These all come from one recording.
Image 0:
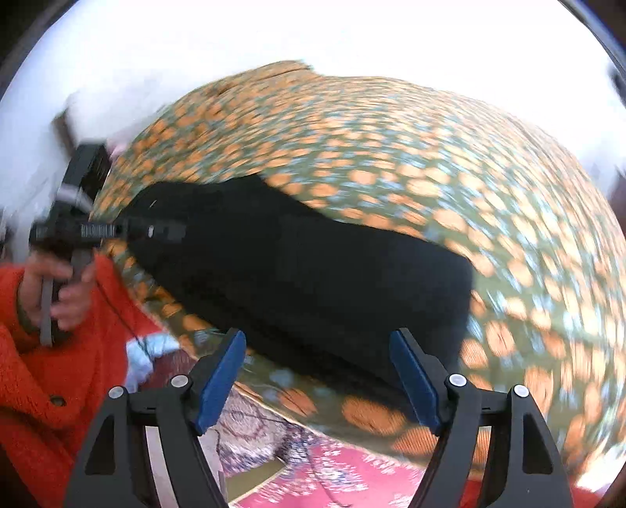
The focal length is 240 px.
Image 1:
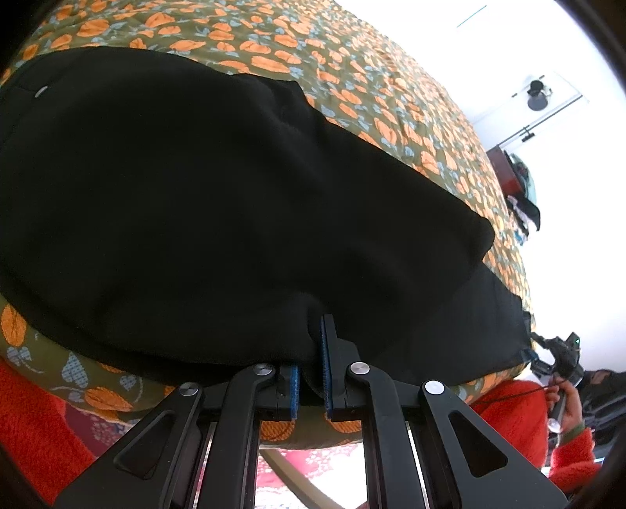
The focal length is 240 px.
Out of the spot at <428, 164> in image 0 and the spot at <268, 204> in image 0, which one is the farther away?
the spot at <428, 164> in image 0

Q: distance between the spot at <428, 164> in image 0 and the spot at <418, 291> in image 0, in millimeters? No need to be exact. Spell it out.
three hundred thirty-one millimetres

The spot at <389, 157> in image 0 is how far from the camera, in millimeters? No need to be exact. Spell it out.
four hundred fifty-eight millimetres

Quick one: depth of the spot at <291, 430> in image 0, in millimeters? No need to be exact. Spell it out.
five hundred thirty-eight millimetres

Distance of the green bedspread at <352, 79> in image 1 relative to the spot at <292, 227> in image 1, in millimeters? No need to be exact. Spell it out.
three hundred seventy-four millimetres

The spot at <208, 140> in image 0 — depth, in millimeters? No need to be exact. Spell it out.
seven hundred nineteen millimetres

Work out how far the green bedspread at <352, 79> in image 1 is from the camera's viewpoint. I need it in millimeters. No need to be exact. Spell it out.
three hundred forty-seven millimetres

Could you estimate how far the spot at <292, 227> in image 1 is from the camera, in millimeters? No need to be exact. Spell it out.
one hundred fifty-five millimetres

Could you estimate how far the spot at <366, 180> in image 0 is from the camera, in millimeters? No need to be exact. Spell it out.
four hundred four millimetres

